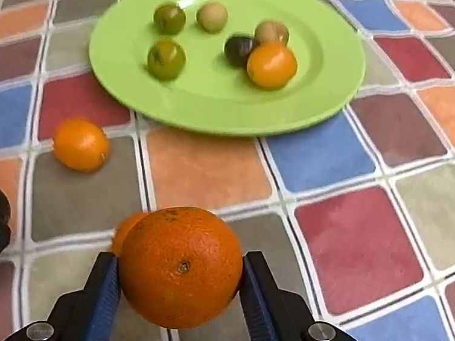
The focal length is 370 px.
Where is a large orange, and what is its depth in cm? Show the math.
Position in the image: (182, 256)
Opposite edges: (119, 267), (241, 267)
Size in the image = 241 - 119 = 122 px
Actual size: about 3.9 cm
Depth = focal length * actual size / size in the image = 370 * 3.9 / 122 = 11.8 cm
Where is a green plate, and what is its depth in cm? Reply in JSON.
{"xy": [212, 98], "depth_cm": 25.4}
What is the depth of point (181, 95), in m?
0.252
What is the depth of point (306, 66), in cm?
27.3
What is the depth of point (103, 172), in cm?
22.6
